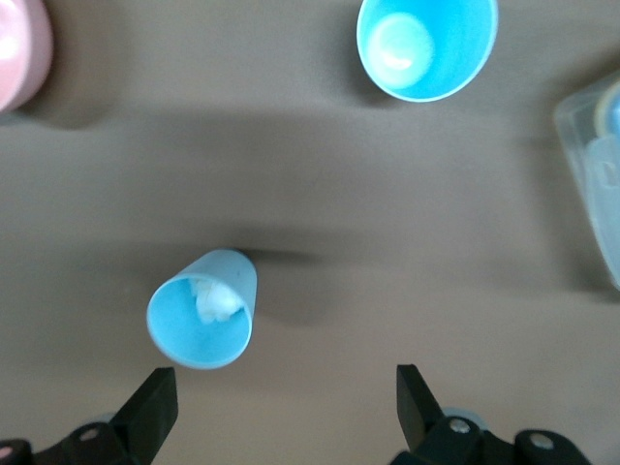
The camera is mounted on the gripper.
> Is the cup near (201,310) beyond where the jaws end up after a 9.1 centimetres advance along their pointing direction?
yes
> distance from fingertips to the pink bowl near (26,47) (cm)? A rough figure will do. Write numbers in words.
twenty-nine centimetres
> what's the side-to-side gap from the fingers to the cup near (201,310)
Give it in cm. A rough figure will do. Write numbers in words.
nine centimetres to the left
